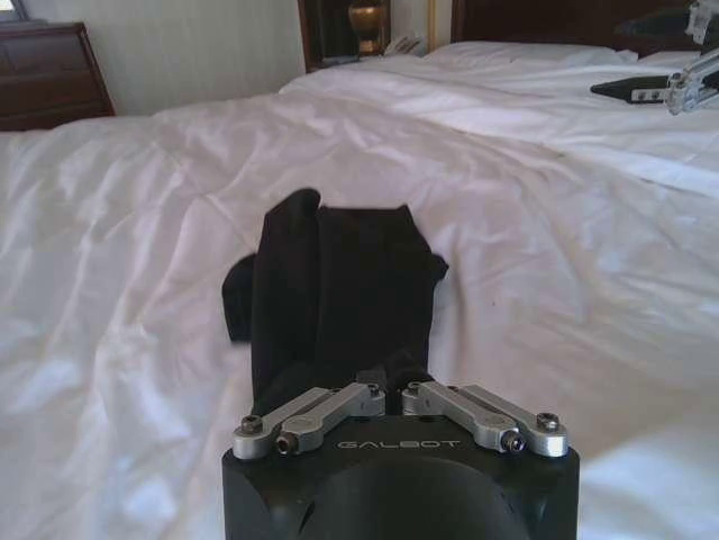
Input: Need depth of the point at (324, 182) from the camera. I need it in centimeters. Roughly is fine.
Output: 79 cm
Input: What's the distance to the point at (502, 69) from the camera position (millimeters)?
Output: 1250 mm
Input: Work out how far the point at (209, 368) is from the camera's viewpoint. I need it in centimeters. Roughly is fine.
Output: 41 cm
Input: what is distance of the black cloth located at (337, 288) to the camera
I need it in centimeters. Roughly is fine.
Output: 46 cm
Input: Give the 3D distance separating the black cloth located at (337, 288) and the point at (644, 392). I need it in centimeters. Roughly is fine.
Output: 29 cm
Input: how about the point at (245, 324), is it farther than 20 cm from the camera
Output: yep
